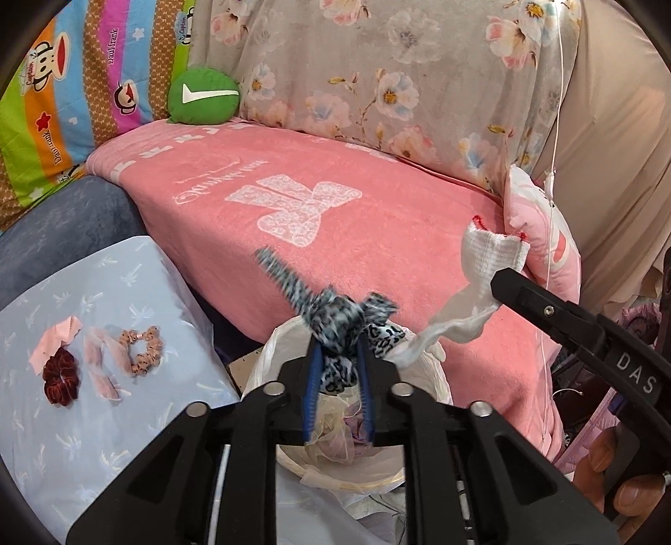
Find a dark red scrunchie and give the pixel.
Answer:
(61, 375)

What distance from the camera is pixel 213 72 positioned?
0.803m

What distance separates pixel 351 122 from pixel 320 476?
3.264 feet

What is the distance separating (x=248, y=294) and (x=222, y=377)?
20.1 cm

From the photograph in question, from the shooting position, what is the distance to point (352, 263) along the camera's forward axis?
1.334 ft

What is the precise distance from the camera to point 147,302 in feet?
1.007

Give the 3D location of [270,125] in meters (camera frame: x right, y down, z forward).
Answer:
(-0.314, -0.660, 0.975)

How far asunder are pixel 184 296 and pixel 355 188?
1.485ft

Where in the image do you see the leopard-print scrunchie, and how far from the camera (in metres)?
(336, 323), 0.121 metres

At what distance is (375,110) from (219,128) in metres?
0.589

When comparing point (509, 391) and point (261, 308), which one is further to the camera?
point (261, 308)

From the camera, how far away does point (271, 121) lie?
37.71 inches

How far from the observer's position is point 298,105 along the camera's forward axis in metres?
0.860

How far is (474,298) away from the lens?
133 millimetres

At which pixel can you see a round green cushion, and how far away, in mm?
(204,97), 811 mm

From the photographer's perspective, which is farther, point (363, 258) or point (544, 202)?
point (544, 202)

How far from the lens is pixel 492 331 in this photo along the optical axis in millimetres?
360

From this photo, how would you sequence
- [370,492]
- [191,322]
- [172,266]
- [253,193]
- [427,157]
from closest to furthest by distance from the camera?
[370,492] < [191,322] < [172,266] < [253,193] < [427,157]

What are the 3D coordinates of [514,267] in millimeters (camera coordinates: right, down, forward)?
(97, -4, 121)

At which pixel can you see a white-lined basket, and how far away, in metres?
(435, 377), 0.311 metres

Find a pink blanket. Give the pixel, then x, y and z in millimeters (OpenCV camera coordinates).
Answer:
(377, 218), at (74, -114, 520)

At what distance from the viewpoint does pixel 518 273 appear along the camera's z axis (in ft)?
0.367

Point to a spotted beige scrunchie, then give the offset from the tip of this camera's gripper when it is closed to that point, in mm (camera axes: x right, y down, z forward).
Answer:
(145,350), offset (-256, 65, 124)
